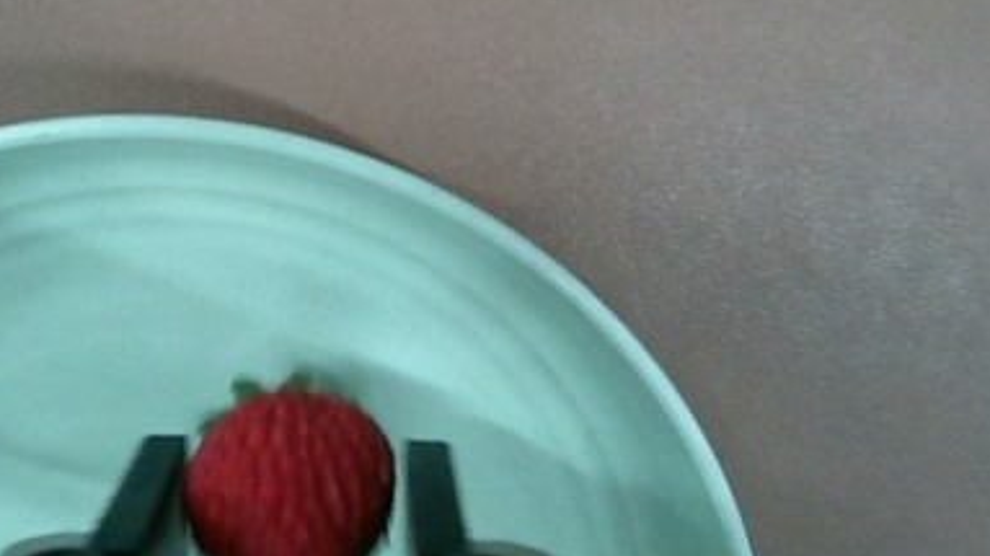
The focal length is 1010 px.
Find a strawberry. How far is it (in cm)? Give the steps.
Position in the image: (288, 482)
Endpoints: (208, 435), (373, 546)
Size in the image = √((373 - 208)² + (546 - 435)²) = 199 px
Physical size ≈ 2.7 cm
Distance from the camera = focal length × physical size / size in the image = 1010 × 2.7 / 199 = 13.7 cm
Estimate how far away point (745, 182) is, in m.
0.175
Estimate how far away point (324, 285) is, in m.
0.167
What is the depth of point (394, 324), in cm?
16.8
